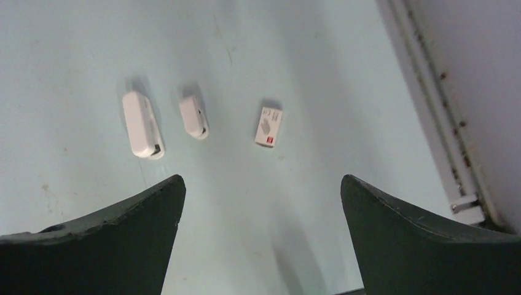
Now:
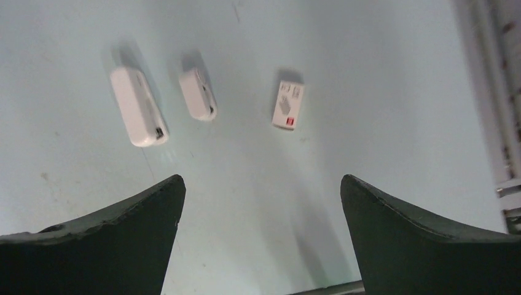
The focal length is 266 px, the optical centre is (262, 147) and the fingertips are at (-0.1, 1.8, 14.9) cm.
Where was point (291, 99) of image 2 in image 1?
[271, 121]
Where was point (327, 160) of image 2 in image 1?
[302, 175]
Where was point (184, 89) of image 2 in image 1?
[183, 111]
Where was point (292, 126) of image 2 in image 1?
[272, 144]
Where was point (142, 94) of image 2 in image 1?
[147, 115]
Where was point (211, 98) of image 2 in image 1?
[205, 121]
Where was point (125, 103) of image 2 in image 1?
[132, 120]
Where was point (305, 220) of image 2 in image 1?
[282, 233]
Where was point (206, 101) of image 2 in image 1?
[200, 121]
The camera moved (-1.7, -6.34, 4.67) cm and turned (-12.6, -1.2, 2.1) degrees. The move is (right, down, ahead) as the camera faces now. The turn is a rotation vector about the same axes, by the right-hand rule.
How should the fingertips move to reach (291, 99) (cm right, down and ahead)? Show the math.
Match in image 1: (271, 121)
Lens distortion: small
Corrected for the turn = (271, 121) rotated by (12.6, 1.2, -2.1) degrees = (275, 59)
Parallax in y = 59 - 99 = -40 px
Pixels from centre = 59 - 147 = -88 px
Depth = (focal length · move down - pixels from centre · move ahead) / parallax = (266 · (-6.34) - (-88) · 4.67) / (-40) = (-1686.44 - (-410.96)) / (-40) = -1275.48 / (-40) = 31.9 cm
Right of the camera = (x - centre x) · depth / focal length = (291 - 262) · 31.9 / 266 = 3.5 cm
Down from the camera = (y - centre y) · depth / focal length = (99 - 147) · 31.9 / 266 = -5.8 cm
From the fingertips = (right, down, depth) - fingertips = (3.5, -5.8, 31.9) - (-0.1, 1.8, 14.9) = (3.6, -7.6, 17.0) cm
Between the fingers? no
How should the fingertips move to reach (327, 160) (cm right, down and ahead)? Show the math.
Match in image 1: (302, 175)
Lens distortion: small
Corrected for the turn = (302, 175) rotated by (12.6, 1.2, -2.1) degrees = (308, 115)
Parallax in y = 115 - 160 = -45 px
Pixels from centre = 115 - 147 = -32 px
Depth = (focal length · move down - pixels from centre · move ahead) / parallax = (266 · (-6.34) - (-32) · 4.67) / (-45) = (-1686.44 - (-149.44)) / (-45) = -1537 / (-45) = 34.2 cm
Right of the camera = (x - centre x) · depth / focal length = (327 - 262) · 34.2 / 266 = 8.4 cm
Down from the camera = (y - centre y) · depth / focal length = (160 - 147) · 34.2 / 266 = 1.7 cm
From the fingertips = (right, down, depth) - fingertips = (8.4, 1.7, 34.2) - (-0.1, 1.8, 14.9) = (8.5, -0.1, 19.3) cm
Between the fingers? no
